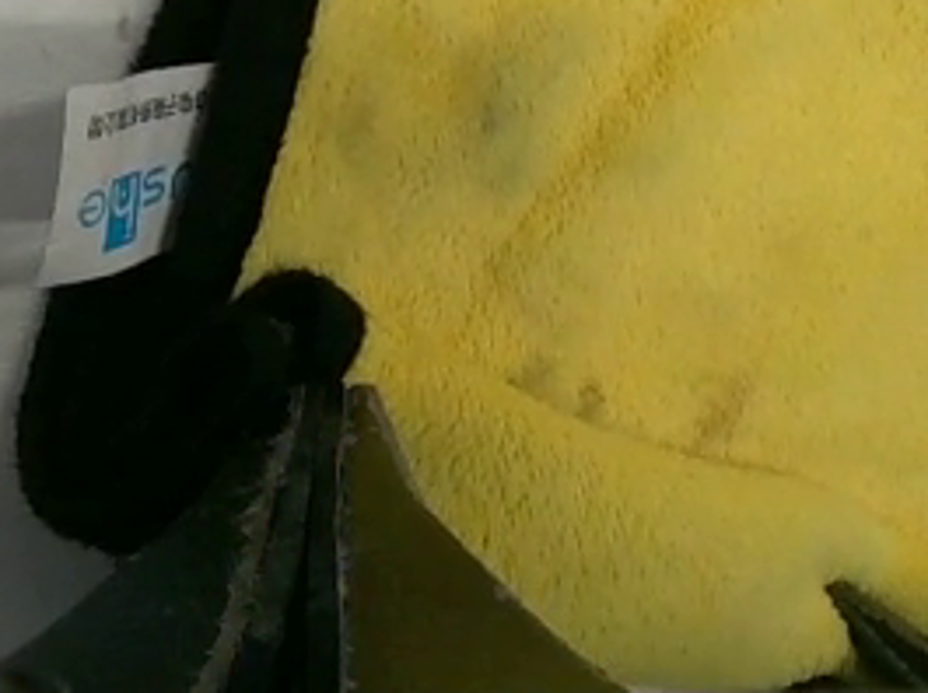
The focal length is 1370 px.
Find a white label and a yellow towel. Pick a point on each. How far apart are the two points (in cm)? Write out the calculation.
White label: at (127, 131), depth ≈ 14.1 cm
Yellow towel: at (712, 113), depth ≈ 17.6 cm
Offset in the image plane ≈ 6.8 cm
Depth offset = 17.6 − 14.1 = 3.5 cm
Total distance = √(offset in the image plane² + depth offset²) = √(6.8² + 3.5²) = 7.6 cm
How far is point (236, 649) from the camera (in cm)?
7.9
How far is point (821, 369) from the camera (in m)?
0.190
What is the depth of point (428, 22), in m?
0.158
